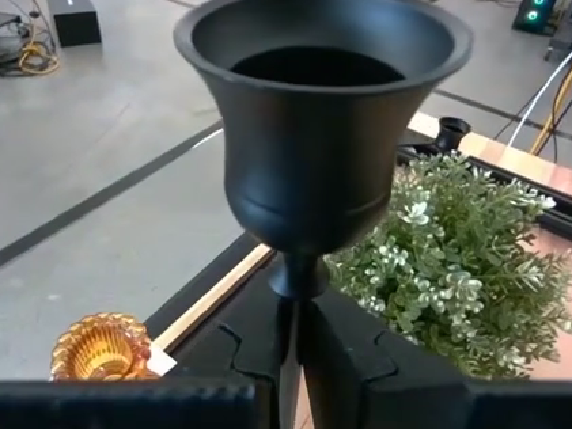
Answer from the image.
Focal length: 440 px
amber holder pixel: x=103, y=348
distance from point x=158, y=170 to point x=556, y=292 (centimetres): 180
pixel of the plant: x=469, y=277
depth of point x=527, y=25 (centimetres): 373
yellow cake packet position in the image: not visible
